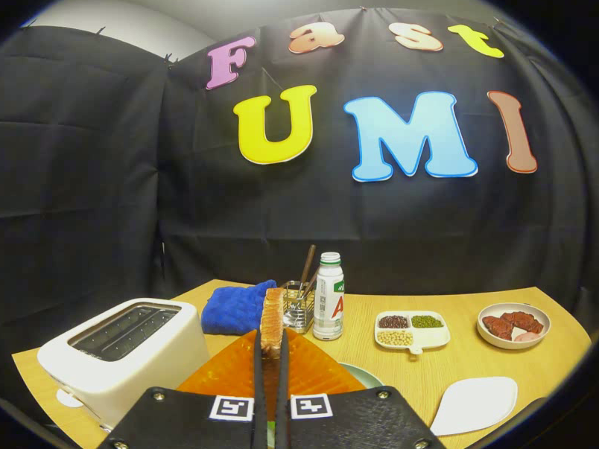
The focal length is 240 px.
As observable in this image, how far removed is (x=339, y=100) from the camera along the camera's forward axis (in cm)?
67.2

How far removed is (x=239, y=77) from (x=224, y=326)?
3.374 feet

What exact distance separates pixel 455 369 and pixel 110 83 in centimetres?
156.5

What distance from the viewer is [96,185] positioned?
27.68 inches

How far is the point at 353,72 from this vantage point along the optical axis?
0.64m

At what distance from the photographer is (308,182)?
731 mm

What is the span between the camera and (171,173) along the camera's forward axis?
3.152ft

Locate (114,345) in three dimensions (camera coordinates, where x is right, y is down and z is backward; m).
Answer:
(-0.171, 0.131, -0.151)

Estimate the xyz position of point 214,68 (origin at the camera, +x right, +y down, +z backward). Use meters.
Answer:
(-0.373, -0.854, -0.873)

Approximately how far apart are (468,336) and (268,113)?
94.1 cm

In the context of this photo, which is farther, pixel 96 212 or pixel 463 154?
pixel 96 212

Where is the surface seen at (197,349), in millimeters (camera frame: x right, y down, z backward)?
(-123, 177, -243)

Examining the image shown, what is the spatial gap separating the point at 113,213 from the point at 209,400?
1.04 metres

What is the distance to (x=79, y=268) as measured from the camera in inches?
24.28

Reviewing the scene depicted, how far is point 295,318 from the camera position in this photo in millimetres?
485

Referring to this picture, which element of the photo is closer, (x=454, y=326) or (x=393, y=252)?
(x=454, y=326)

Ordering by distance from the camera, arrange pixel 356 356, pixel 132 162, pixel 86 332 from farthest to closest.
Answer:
pixel 132 162 > pixel 356 356 > pixel 86 332

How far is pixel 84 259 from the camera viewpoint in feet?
2.11

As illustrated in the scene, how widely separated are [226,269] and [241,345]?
0.81 m

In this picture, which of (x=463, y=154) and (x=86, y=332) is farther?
(x=463, y=154)

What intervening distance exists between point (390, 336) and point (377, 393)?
42.6 centimetres

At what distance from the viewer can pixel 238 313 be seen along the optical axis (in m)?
0.47

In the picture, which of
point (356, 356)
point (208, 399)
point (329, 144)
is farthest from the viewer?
point (329, 144)
